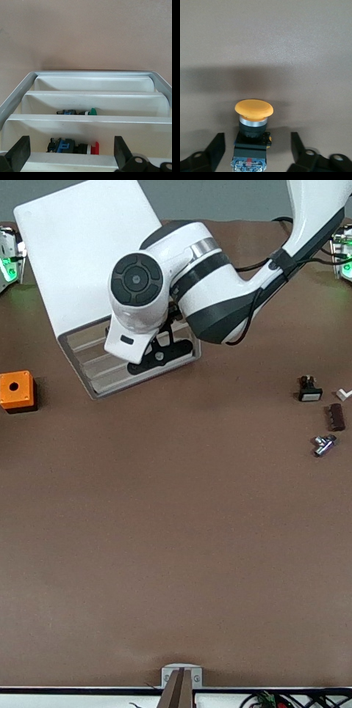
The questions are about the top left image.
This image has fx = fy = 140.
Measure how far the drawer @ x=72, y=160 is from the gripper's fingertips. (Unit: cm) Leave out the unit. 1.9
